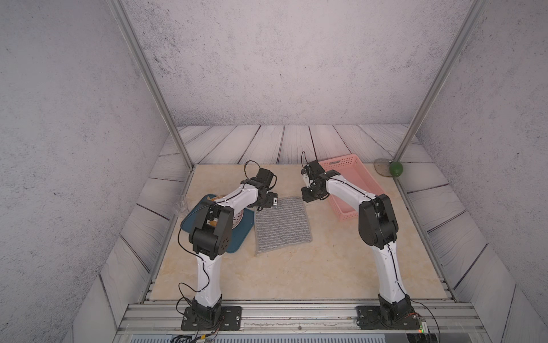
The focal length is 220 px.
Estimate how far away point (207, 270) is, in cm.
58.0
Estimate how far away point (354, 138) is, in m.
1.143
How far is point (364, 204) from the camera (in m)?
0.594
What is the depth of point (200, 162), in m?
1.268
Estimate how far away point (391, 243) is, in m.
0.609
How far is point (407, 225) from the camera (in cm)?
99.0
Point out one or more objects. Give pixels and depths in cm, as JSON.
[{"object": "aluminium base rail", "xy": [451, 319], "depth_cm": 75.1}, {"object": "grey round coaster", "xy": [383, 166], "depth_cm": 122.9}, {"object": "green ball", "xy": [396, 169], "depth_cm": 116.4}]
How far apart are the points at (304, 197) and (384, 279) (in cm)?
41.8
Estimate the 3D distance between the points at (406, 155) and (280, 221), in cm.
77.7
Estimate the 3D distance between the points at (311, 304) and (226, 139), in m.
0.858
